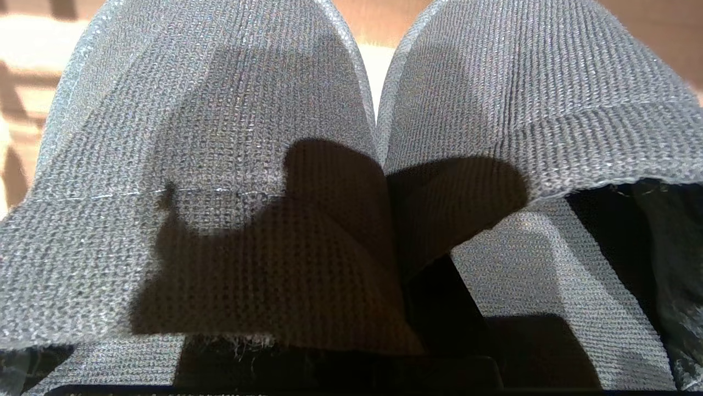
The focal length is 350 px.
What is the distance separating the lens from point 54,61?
457 millimetres

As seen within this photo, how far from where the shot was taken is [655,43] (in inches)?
17.98

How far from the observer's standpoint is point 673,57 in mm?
461

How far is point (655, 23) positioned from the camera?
452mm

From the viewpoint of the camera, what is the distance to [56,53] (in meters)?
0.455

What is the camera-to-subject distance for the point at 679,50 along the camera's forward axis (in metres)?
0.459

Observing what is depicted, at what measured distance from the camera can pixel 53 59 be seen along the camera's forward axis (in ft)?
1.496

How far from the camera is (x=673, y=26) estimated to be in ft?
1.484
